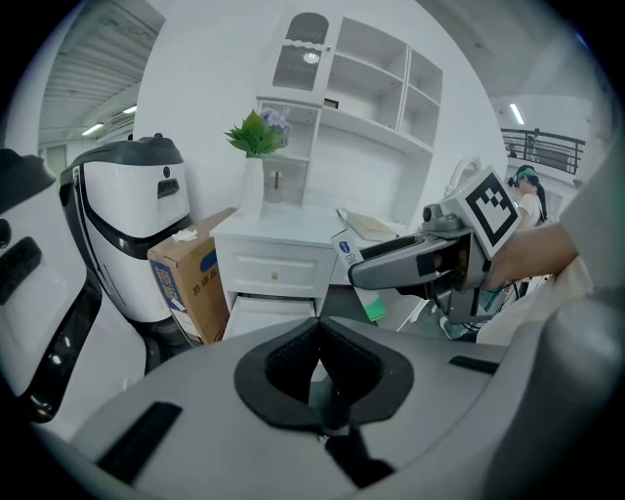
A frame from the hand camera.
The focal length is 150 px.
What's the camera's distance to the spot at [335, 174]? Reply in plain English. The spot at [335, 174] has a depth from the camera of 0.888 m.
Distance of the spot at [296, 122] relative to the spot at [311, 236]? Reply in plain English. Between the spot at [311, 236] and the spot at [296, 122], the distance is 0.734 m.
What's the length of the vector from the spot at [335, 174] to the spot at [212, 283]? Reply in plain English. As the crow flies, the spot at [335, 174] to the spot at [212, 283] is 0.917 m.
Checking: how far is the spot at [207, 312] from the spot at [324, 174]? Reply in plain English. The estimated distance from the spot at [324, 174] to the spot at [207, 312] is 0.986 m.
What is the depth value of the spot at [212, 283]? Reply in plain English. The distance between the lens and the spot at [212, 283] is 0.551 m.
